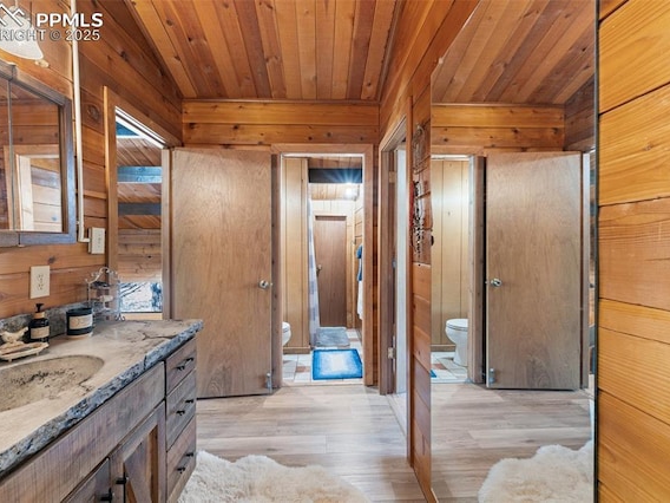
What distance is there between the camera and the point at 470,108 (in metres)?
1.11

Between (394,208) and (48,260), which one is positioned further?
(394,208)

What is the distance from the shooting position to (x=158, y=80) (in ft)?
7.37

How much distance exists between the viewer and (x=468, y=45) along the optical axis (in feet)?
3.60

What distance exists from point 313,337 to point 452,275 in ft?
8.83

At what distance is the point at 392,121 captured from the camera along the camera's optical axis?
2.17m

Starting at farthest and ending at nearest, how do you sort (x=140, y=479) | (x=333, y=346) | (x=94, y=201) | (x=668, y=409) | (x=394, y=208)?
1. (x=333, y=346)
2. (x=394, y=208)
3. (x=94, y=201)
4. (x=140, y=479)
5. (x=668, y=409)

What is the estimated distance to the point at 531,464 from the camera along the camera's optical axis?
854mm

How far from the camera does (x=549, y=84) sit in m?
0.76

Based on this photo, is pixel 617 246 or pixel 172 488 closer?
pixel 617 246

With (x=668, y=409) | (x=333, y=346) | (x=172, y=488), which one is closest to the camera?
(x=668, y=409)

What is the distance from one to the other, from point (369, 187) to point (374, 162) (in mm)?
221

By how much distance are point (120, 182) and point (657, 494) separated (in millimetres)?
4723

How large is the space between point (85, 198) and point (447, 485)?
2.23 meters

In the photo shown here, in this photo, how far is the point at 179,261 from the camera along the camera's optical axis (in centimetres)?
248

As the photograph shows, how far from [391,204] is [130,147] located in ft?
10.2

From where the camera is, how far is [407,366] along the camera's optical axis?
1.83 meters

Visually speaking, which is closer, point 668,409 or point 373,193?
point 668,409

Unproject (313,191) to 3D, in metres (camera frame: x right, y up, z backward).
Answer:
(-0.34, 0.93, -4.77)

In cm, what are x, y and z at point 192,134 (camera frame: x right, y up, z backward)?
(-122, 101, -262)

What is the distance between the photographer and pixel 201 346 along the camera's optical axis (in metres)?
2.48

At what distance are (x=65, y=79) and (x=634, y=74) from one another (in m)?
2.05

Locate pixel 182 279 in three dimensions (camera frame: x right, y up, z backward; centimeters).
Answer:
(-125, -23, -248)
